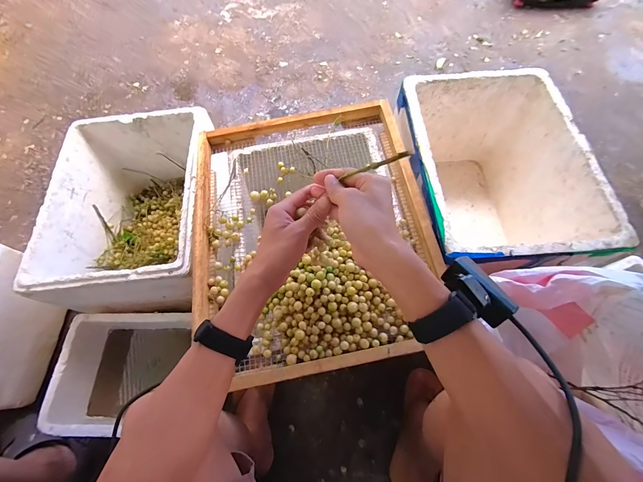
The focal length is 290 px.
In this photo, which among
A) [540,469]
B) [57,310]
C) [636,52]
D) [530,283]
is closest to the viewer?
[540,469]

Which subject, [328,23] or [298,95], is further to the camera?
[328,23]

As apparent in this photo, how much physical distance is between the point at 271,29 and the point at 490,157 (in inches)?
43.40

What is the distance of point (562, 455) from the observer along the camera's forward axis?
0.204 meters

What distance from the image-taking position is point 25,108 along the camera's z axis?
45.35 inches

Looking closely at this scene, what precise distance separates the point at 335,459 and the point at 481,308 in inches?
24.03

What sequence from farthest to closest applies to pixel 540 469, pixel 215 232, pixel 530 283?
1. pixel 215 232
2. pixel 530 283
3. pixel 540 469

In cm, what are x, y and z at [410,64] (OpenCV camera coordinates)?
(36.6, -72.1, 120.2)

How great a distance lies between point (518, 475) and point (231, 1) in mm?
1843

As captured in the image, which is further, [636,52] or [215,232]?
[636,52]

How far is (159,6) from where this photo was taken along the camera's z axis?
1.362m

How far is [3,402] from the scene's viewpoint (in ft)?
2.225

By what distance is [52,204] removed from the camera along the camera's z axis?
68.8 centimetres

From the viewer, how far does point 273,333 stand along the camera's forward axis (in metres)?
0.531

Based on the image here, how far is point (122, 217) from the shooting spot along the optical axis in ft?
2.928

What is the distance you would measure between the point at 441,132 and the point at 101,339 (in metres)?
1.083

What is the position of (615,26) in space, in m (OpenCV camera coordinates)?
(1.205, -0.880, 1.207)

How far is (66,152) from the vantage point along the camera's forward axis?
73.9 centimetres

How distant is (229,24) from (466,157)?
3.951ft

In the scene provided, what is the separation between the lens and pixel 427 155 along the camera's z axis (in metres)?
0.627

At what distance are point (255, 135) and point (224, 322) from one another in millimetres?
528

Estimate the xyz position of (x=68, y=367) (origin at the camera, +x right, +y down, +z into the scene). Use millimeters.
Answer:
(-581, 291, 674)

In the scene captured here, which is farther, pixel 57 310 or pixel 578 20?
pixel 578 20
